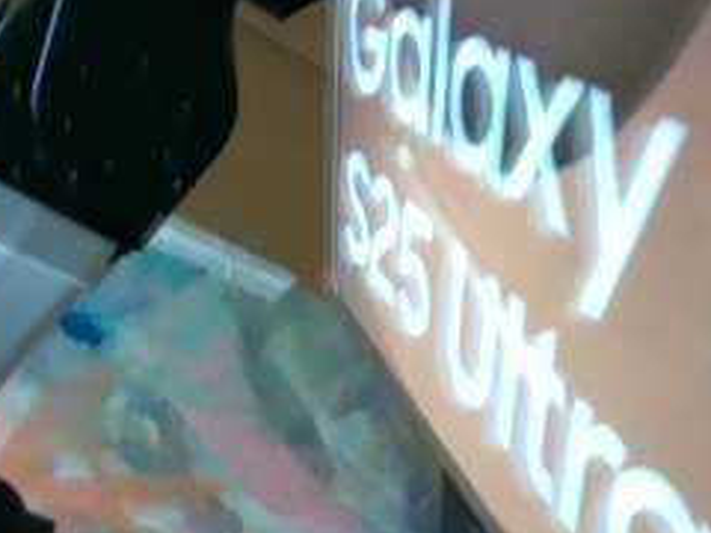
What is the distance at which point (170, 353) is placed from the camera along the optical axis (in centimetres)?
106.9

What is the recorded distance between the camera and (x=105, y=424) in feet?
3.613

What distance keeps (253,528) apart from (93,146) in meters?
1.046

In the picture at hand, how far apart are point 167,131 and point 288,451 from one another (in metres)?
0.967

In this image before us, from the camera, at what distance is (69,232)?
0.795ft

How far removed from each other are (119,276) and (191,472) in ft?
0.907

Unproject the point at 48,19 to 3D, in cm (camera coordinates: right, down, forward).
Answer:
(-6.7, -5.4, 21.4)

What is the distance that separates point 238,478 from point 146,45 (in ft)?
3.281

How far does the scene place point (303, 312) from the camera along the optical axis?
1.067 meters

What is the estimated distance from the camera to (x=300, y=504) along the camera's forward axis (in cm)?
120.0

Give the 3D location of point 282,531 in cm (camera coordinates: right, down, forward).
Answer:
(-9.2, 33.9, 121.6)

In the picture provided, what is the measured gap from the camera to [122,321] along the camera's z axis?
1042 millimetres

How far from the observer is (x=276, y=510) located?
3.936ft

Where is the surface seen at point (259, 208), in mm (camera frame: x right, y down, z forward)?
(-99, -59, 1005)

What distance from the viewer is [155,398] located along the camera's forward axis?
1.093 m

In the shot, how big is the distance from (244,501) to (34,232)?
990 mm

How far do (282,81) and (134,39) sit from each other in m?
0.750

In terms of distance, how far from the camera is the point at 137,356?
106.5 centimetres
